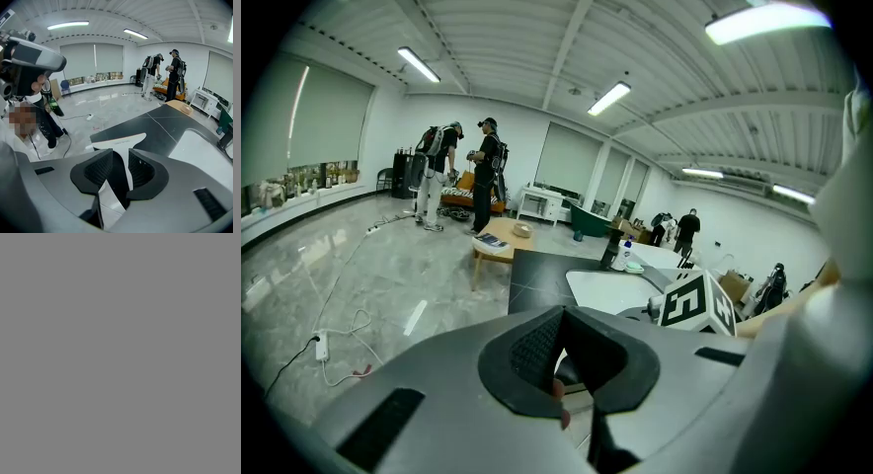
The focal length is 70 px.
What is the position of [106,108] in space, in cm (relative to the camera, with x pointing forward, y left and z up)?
(189.2, 27.3, 23.4)

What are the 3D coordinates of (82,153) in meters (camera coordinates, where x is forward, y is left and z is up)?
(0.899, 0.508, -0.545)

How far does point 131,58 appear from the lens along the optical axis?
11.557 ft

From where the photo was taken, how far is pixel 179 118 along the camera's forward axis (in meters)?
0.265

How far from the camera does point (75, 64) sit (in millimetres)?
2708

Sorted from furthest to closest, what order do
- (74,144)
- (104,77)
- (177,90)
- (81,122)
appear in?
1. (104,77)
2. (177,90)
3. (81,122)
4. (74,144)

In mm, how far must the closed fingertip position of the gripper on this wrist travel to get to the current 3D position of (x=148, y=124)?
190

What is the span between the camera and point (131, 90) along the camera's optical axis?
3.143 m

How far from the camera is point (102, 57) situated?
120.21 inches

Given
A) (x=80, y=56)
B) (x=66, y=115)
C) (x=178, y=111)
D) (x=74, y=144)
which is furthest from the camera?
(x=80, y=56)

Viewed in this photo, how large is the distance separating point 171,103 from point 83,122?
5.997ft

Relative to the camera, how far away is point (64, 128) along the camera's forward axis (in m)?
1.147

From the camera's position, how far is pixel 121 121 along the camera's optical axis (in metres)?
1.414

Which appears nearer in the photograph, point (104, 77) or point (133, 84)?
point (104, 77)

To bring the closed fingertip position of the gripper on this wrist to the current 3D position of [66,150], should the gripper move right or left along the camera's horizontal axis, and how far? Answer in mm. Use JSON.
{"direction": "left", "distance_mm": 816}

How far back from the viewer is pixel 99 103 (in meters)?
2.104

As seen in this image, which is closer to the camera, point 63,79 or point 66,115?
point 66,115

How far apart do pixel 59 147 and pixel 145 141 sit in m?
1.398

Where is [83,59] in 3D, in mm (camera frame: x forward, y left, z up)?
(2748, 1700, 2931)

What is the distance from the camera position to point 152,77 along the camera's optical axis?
181.7 centimetres

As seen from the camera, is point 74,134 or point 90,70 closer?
point 74,134

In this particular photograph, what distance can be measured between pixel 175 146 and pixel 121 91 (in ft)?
10.562

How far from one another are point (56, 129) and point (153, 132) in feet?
4.873

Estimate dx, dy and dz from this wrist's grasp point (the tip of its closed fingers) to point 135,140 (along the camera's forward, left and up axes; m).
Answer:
(0.064, -0.052, -0.009)

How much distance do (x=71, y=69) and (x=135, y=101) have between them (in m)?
3.538

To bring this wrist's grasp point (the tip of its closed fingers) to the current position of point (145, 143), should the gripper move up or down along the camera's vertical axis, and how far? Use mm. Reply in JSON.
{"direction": "down", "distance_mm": 27}

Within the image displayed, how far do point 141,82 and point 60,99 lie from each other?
3.934m
